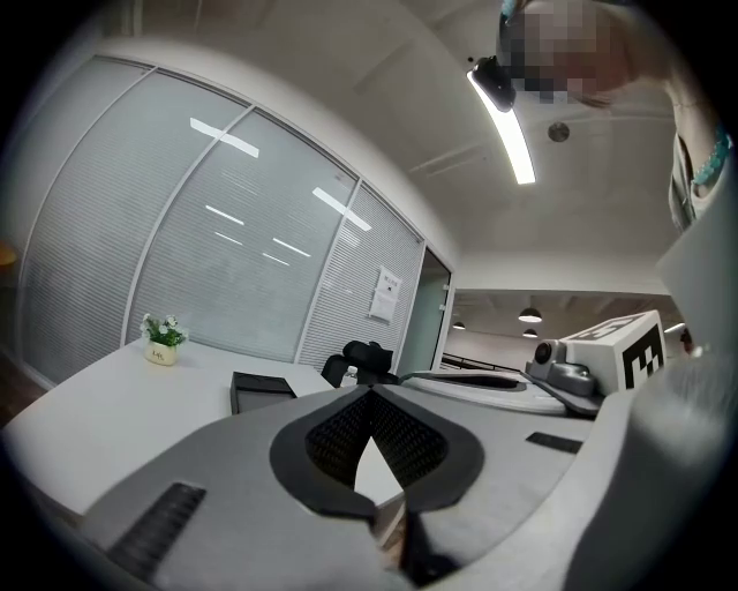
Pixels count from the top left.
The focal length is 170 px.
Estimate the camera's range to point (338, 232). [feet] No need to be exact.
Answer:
4 ft.
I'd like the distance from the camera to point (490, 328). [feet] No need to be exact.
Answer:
16 ft.
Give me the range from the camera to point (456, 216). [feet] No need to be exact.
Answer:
9 ft.
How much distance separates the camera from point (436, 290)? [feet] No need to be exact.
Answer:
9 ft.
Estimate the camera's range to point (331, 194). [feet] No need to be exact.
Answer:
4 ft.
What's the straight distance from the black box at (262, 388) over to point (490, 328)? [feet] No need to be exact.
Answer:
20 ft.
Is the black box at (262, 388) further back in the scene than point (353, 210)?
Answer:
No.
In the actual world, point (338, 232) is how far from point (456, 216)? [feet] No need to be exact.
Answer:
8 ft.
